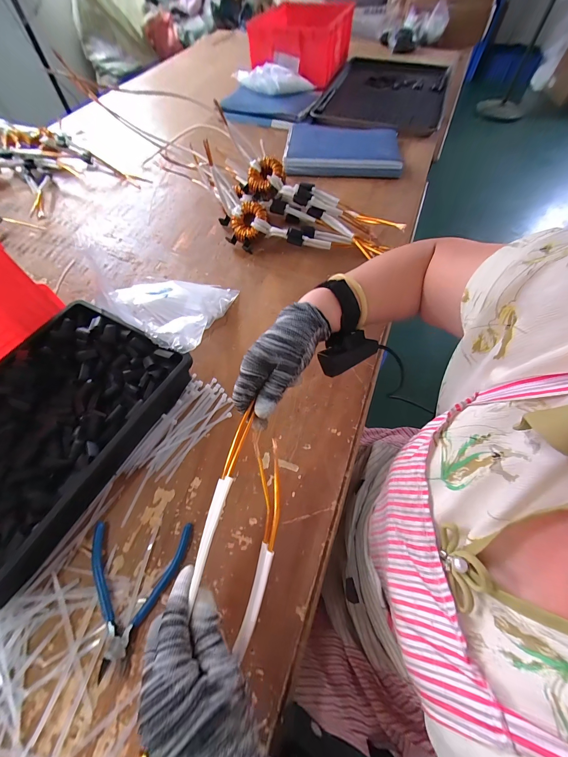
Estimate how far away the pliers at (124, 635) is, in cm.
32.7
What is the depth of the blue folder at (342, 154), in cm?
81.1
